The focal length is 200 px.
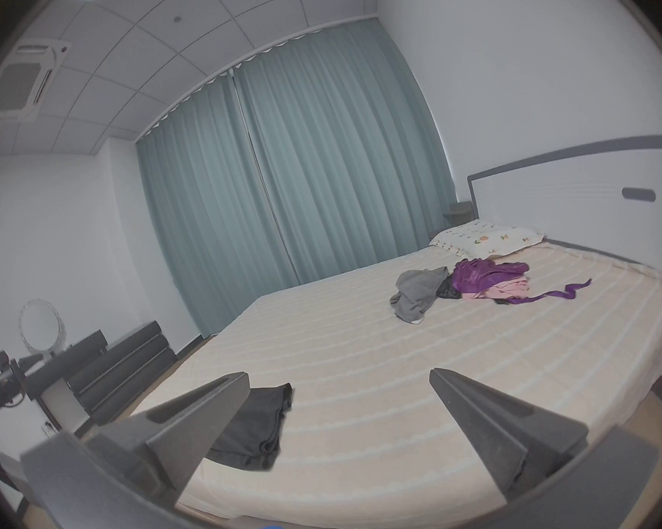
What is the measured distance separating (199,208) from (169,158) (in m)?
0.823

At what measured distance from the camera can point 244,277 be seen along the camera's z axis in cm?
200.7

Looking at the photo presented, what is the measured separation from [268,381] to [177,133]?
275.8 centimetres

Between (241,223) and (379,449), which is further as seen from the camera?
(241,223)

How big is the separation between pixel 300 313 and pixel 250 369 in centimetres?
42.6

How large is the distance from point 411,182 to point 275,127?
1.357 metres

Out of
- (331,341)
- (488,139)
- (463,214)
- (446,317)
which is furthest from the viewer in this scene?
(463,214)

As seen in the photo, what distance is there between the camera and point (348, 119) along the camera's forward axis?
5.125ft

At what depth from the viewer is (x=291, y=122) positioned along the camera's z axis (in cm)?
161.9

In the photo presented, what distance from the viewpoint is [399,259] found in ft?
4.593

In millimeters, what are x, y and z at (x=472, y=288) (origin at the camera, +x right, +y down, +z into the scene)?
(491, 77, 596)

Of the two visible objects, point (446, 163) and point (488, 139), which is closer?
point (488, 139)

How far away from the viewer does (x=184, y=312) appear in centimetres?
215.4

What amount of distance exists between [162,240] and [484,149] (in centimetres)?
331.5

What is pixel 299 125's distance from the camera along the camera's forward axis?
161.7 centimetres

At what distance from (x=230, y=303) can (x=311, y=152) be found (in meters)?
1.791

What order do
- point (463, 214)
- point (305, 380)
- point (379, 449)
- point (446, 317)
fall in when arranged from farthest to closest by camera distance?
point (463, 214)
point (446, 317)
point (305, 380)
point (379, 449)

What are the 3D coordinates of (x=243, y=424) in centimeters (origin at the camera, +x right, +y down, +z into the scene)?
(-21.6, 38.6, 37.4)

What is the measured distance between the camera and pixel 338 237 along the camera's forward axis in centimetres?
181.1

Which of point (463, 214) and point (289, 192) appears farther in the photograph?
point (289, 192)

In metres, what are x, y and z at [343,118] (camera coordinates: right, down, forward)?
(0.110, -1.312, 1.565)

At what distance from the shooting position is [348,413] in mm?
362

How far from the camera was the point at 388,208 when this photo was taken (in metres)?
1.708
